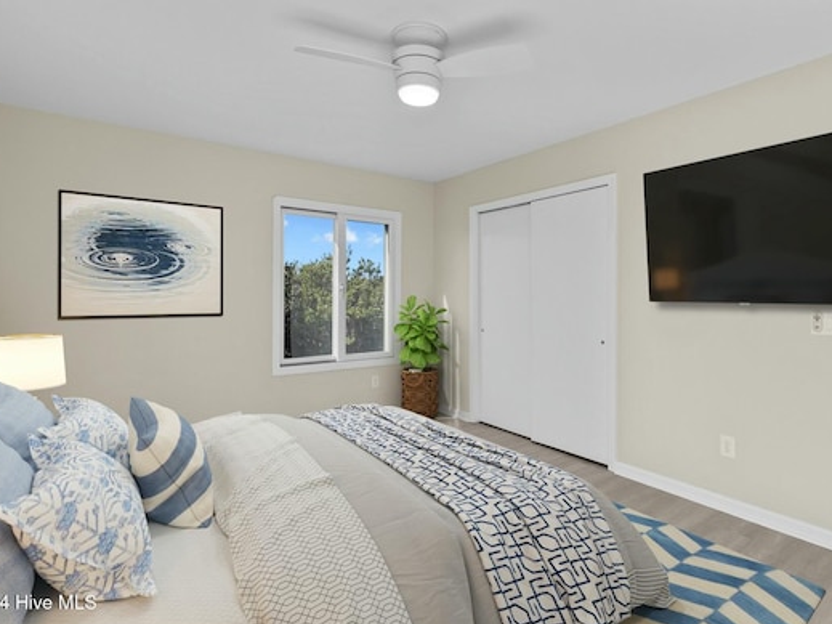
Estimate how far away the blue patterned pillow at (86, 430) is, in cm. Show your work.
Endpoints: (38, 431), (129, 466)
Physical span ≈ 33.3 cm
Span in pixels = √((129 − 38)² + (466 − 431)²) = 97 px
Focal length ≈ 500 px
Depth = focal length × physical span / span in pixels = 500 × 33.3 / 97 = 171.6 cm
